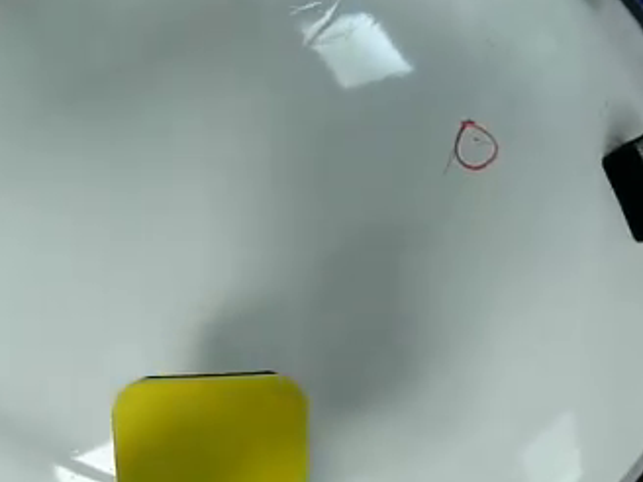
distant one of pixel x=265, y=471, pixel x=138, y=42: pixel x=138, y=42
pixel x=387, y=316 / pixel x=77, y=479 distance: 16.6 cm
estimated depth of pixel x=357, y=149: 21.5 cm
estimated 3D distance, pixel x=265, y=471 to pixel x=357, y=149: 16.8 cm
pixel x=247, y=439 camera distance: 8.6 cm
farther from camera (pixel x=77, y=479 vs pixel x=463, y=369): pixel x=463, y=369
